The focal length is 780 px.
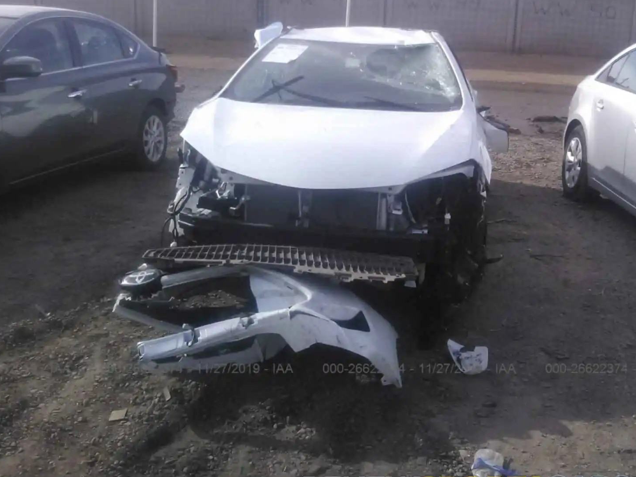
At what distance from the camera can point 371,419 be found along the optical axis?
3.48 metres

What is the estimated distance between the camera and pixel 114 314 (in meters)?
4.39

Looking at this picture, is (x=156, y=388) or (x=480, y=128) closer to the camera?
(x=156, y=388)

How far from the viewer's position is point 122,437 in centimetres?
329

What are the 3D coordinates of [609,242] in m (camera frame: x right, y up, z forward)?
(2.27, -0.03, 6.07)

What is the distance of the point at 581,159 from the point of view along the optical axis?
6.94 m

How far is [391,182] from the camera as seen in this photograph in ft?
12.7

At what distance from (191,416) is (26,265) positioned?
2.22m

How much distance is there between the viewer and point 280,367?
387cm

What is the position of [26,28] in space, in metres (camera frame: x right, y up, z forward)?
(-2.31, 1.66, 6.10)

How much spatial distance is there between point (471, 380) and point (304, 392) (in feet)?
2.80

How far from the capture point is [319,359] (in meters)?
3.94

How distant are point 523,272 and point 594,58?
20.8m

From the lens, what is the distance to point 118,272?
197 inches

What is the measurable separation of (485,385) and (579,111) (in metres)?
4.08

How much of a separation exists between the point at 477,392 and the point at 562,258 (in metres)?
2.22

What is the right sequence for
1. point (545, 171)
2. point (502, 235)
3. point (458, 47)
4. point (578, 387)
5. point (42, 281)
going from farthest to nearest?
point (458, 47) > point (545, 171) > point (502, 235) > point (42, 281) > point (578, 387)

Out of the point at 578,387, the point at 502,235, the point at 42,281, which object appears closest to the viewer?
the point at 578,387

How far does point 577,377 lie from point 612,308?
3.36 feet

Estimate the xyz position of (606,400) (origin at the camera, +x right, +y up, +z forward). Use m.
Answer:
(1.38, -0.78, 3.77)

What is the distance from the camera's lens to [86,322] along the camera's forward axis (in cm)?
431

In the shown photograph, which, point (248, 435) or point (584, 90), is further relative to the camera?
point (584, 90)

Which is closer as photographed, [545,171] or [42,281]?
[42,281]
